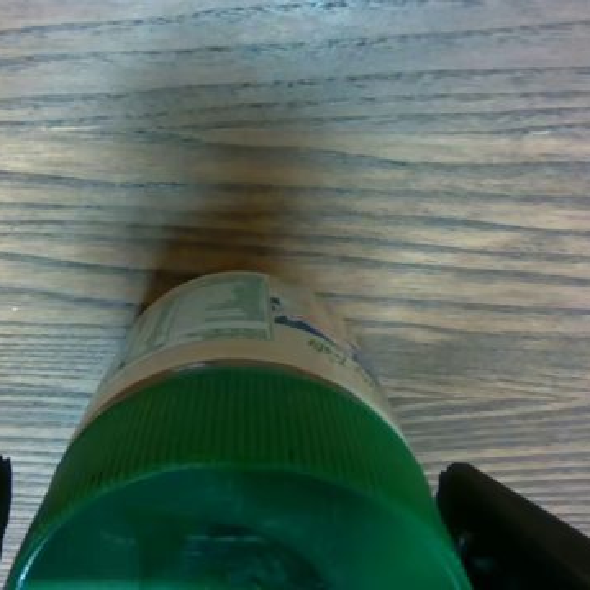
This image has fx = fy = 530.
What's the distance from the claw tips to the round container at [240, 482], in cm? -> 2.7 cm
